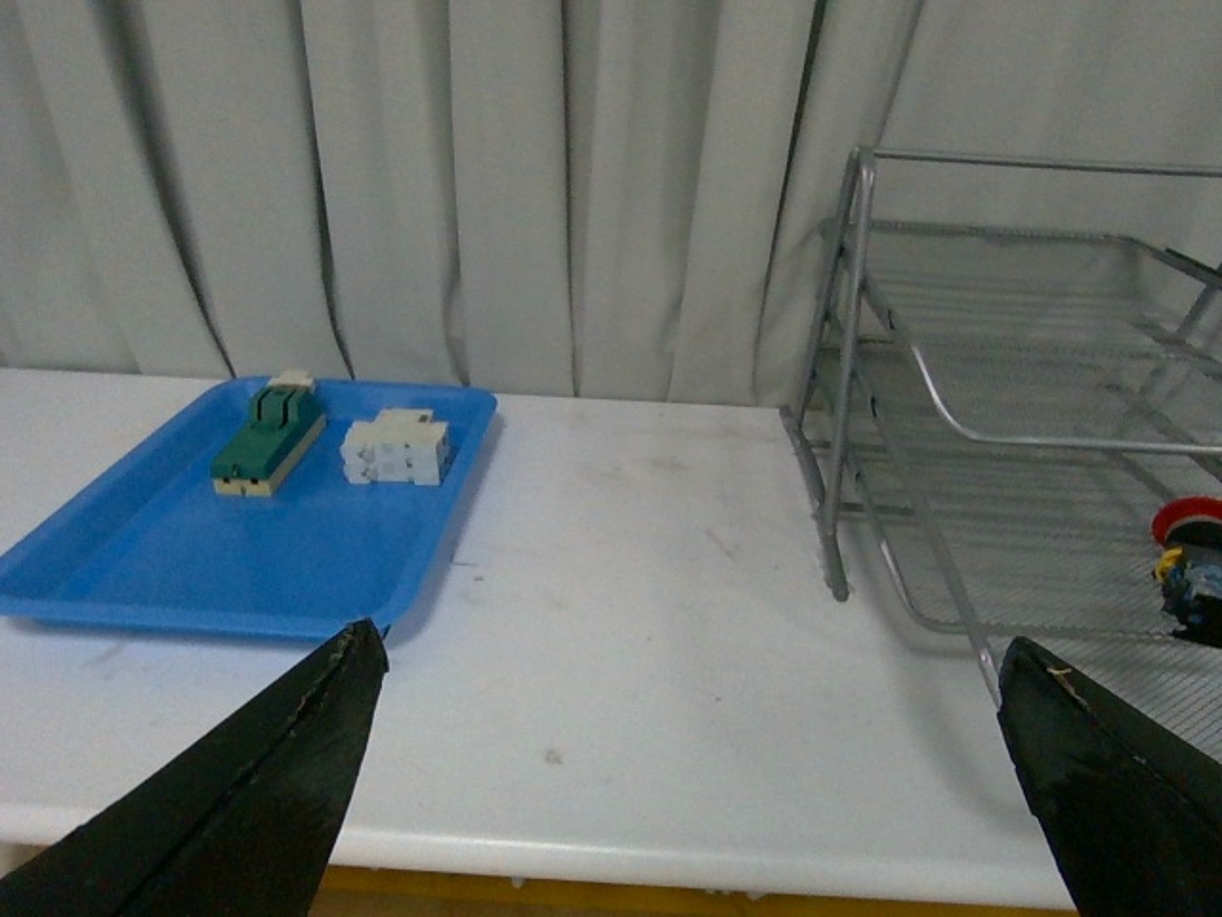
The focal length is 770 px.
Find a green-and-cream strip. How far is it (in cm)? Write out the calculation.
Position in the image: (266, 440)
Edges: (247, 423), (299, 463)
Size in the image = sqrt((299 - 247)**2 + (463 - 423)**2) = 66 px
Physical size ~ 5.4 cm
Distance from the camera = focal length * physical size / size in the image = 770 * 5.4 / 66 = 63.0 cm
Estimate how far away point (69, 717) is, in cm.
41.1
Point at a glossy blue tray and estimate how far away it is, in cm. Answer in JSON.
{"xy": [136, 566], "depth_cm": 52.1}
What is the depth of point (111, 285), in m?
0.697
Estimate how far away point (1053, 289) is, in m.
0.659
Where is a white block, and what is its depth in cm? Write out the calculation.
Position in the image: (396, 451)
Edges: (342, 445), (449, 448)
Size in the image = sqrt((449 - 342)**2 + (448 - 445)**2) = 107 px
Physical size ~ 8.2 cm
Distance from the camera = focal length * physical size / size in the image = 770 * 8.2 / 107 = 59.0 cm
